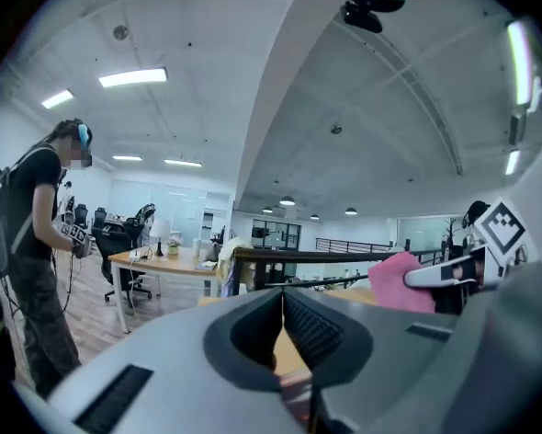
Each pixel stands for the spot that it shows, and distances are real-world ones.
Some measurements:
* **distance the spot at pixel column 210, row 218 to the spot at pixel column 313, row 118:** 4.41 m.
* **true distance the spot at pixel column 306, row 196 to the spot at pixel column 266, row 231:** 2.37 m.
* **more distant: the spot at pixel column 304, row 164 or the spot at pixel column 306, row 196:** The spot at pixel column 306, row 196.
* **depth of the spot at pixel column 266, row 231:** 6.26 m.
* **distance camera to the spot at pixel column 210, row 218:** 4.84 m.
* **viewer distance to the spot at pixel column 194, row 119:** 2.77 m.
* **the spot at pixel column 313, row 118 distance from viewpoint:** 2.31 m.
* **depth to the spot at pixel column 303, row 185:** 5.11 m.
